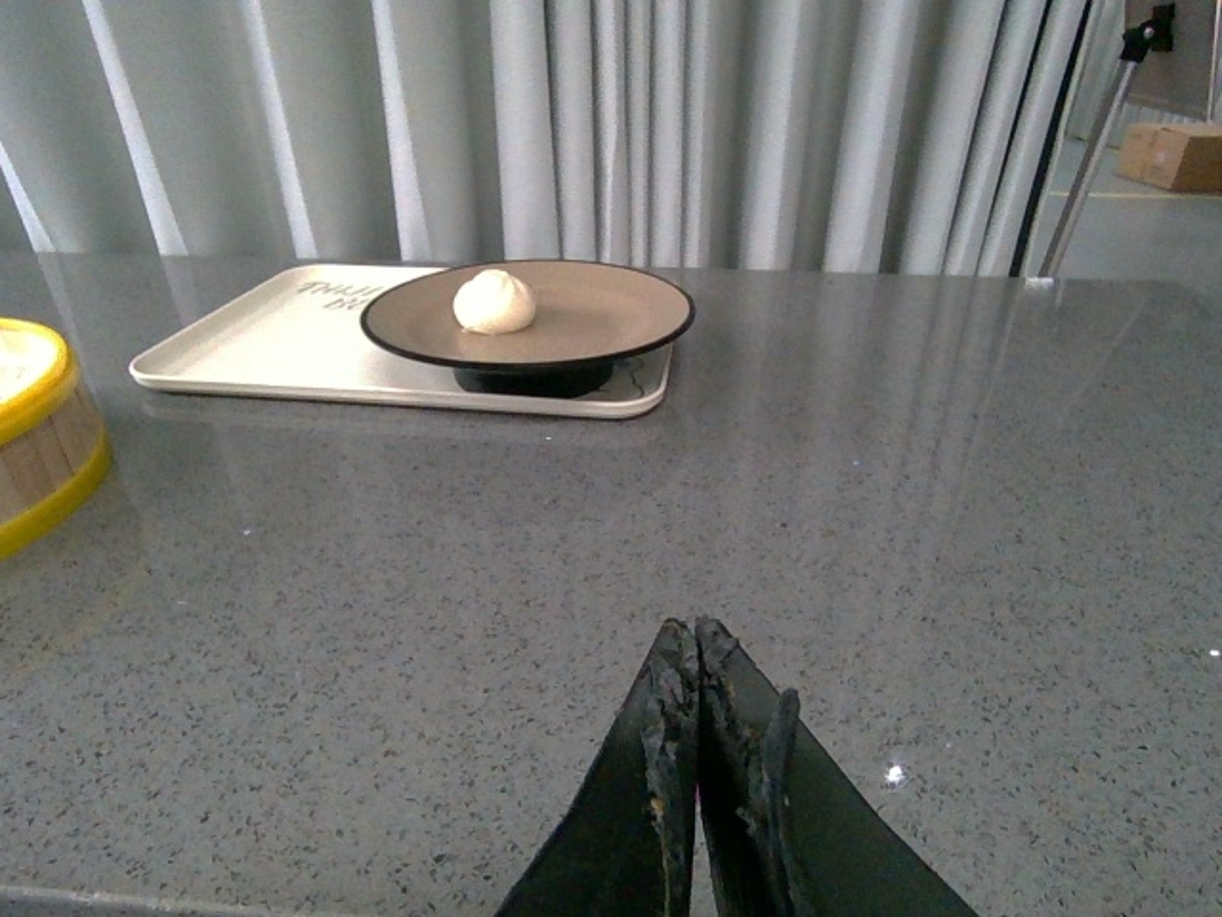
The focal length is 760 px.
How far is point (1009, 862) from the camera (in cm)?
22.8
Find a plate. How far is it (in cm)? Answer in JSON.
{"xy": [604, 314], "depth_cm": 57.8}
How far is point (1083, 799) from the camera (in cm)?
24.6
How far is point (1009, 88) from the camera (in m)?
0.665
